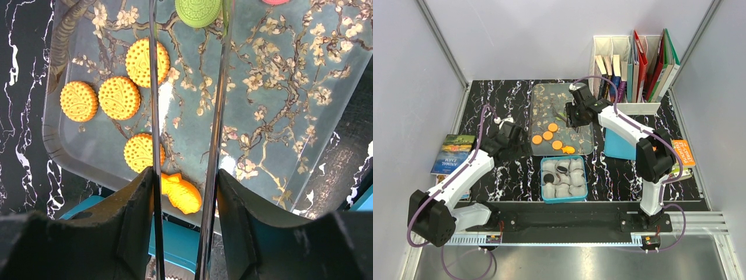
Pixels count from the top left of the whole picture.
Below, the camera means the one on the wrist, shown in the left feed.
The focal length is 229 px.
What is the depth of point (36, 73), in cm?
28.8
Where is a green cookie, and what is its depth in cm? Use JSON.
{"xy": [198, 10], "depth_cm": 21.5}
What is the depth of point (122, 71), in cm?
25.3
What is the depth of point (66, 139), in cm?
29.5
